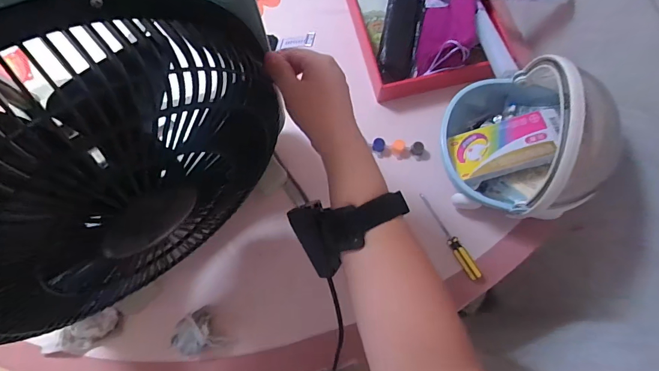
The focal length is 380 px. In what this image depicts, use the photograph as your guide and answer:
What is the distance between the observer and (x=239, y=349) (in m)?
0.535

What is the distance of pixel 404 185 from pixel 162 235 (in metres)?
0.352

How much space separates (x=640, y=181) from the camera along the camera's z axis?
0.585m

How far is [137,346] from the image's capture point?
1.695 feet

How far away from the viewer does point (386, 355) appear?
304mm

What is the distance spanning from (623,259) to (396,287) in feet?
1.927

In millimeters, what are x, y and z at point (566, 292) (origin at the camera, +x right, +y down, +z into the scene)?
(555, 251, 901)

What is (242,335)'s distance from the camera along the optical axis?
54.6 cm

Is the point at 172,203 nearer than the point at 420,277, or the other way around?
the point at 420,277

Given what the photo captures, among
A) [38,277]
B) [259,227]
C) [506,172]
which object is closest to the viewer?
[38,277]

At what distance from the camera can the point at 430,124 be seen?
0.582 metres

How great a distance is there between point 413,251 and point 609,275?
63.7 cm

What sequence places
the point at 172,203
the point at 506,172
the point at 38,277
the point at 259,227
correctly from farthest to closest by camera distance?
1. the point at 259,227
2. the point at 506,172
3. the point at 172,203
4. the point at 38,277

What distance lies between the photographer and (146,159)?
0.323 metres

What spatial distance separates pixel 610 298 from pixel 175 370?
2.581 ft

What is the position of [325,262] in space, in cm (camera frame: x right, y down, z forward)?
(-0.4, 7.2, 36.0)

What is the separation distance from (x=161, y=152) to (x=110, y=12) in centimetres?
13.0

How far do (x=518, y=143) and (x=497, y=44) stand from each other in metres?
0.162

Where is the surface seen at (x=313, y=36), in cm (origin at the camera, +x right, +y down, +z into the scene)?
(-2.5, -23.4, 60.4)

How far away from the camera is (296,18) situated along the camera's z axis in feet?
2.148

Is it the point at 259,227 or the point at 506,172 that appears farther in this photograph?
the point at 259,227

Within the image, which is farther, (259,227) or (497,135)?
(259,227)

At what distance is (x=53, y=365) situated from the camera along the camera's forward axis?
513 millimetres
